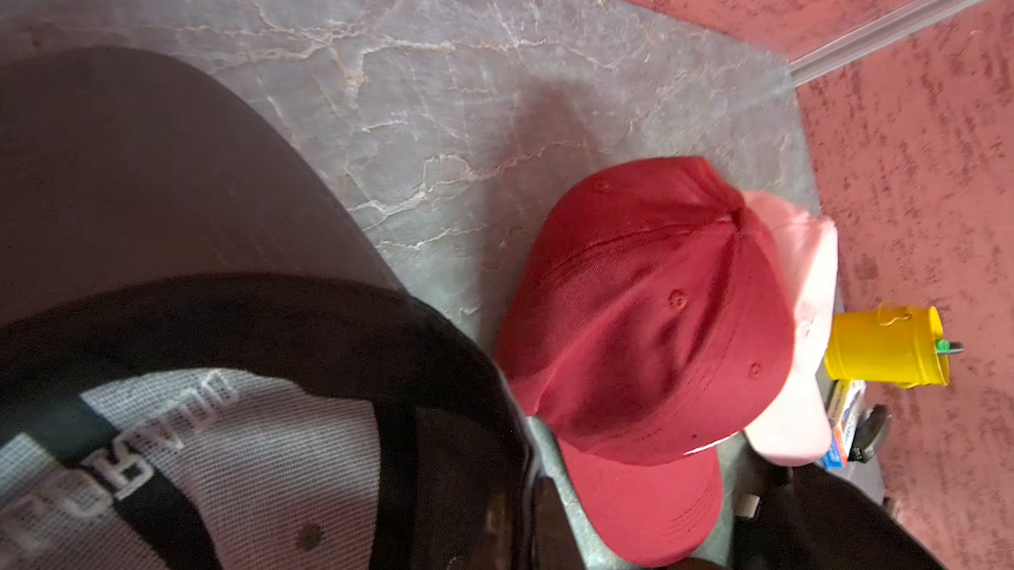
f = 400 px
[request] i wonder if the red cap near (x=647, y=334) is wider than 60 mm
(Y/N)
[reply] Y
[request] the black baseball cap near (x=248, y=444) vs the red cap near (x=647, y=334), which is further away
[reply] the red cap
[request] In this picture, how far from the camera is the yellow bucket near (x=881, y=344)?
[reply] 51.1 cm
